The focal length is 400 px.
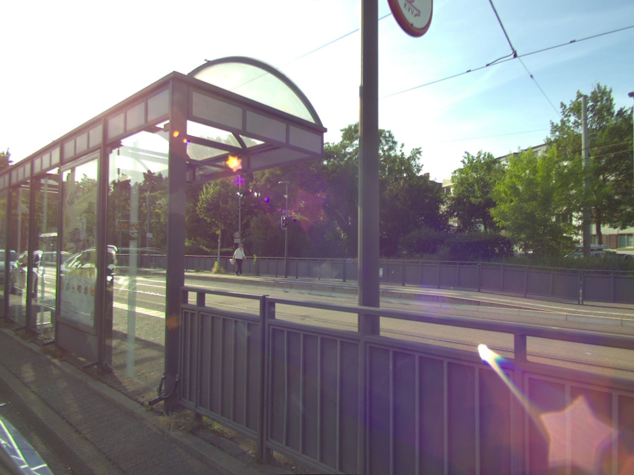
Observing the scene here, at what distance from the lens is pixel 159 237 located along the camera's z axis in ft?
9.42

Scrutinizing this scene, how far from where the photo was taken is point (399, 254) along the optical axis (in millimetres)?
28794

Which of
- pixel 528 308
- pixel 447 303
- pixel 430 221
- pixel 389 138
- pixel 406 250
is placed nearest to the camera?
pixel 389 138

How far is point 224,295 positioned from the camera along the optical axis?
1407 centimetres

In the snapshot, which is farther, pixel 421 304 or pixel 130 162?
pixel 421 304

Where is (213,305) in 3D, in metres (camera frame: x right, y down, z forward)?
(-2.96, 1.91, 11.35)

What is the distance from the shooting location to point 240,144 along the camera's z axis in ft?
16.9

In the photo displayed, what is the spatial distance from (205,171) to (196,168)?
161mm

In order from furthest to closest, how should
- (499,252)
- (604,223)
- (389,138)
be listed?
(604,223) > (499,252) > (389,138)

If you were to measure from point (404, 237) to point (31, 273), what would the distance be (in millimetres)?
24578

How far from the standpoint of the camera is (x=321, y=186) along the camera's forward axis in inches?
1242

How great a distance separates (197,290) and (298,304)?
19.6 feet

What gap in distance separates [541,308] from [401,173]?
105ft

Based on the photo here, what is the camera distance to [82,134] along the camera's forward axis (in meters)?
4.36

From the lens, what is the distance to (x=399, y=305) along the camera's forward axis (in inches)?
453

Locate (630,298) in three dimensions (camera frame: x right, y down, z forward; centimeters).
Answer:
(831, 158, 1043)

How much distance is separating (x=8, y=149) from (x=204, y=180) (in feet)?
43.8

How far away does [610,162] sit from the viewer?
1332 inches

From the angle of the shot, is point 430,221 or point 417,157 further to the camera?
point 417,157

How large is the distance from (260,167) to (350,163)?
335 centimetres

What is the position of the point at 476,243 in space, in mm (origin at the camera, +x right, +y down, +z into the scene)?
(9513, 362, 23549)

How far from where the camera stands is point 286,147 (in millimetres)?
4777

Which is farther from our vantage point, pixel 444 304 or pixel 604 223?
pixel 604 223
